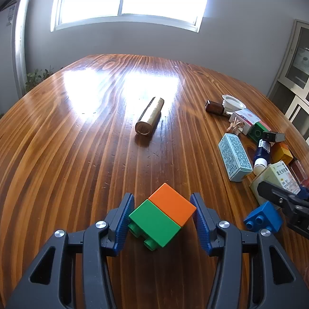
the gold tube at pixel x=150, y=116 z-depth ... 19.0 centimetres.
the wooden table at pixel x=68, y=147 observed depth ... 16.1 centimetres.
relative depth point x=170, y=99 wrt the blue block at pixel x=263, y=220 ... 18.3 centimetres.
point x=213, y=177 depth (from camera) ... 16.2 centimetres.
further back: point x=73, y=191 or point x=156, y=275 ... Point x=73, y=191.
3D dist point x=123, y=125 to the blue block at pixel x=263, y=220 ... 20.7 centimetres.
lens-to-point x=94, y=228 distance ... 7.1 centimetres.
